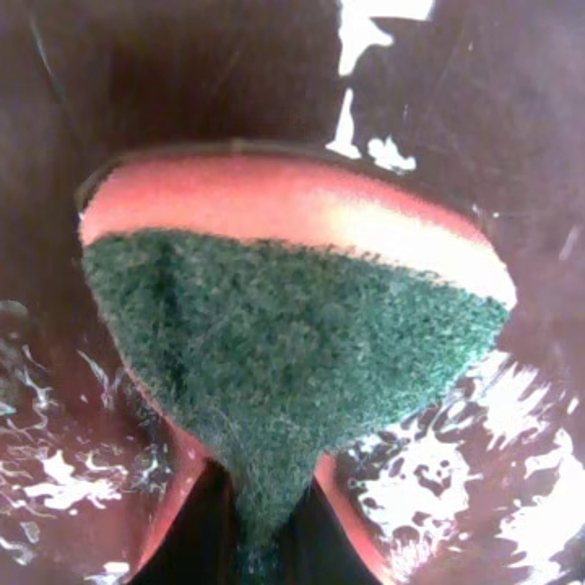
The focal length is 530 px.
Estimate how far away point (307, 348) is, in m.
0.070
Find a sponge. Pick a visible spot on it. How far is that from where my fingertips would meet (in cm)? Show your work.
Where the fingertips would meet: pixel (250, 480), depth ≈ 9.5 cm
Sponge: pixel (286, 343), depth ≈ 6.9 cm
Ahead = object depth - fingertip depth = 6.9 - 9.5 = -2.6 cm
Right of the fingertips ≈ 0.5 cm
Down from the fingertips ≈ -2.7 cm
Distance = √(ahead² + right² + down²) = √((-2.6)² + 0.5² + (-2.7)²) = 3.8 cm
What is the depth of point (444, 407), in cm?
9.3
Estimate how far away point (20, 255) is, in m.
0.083
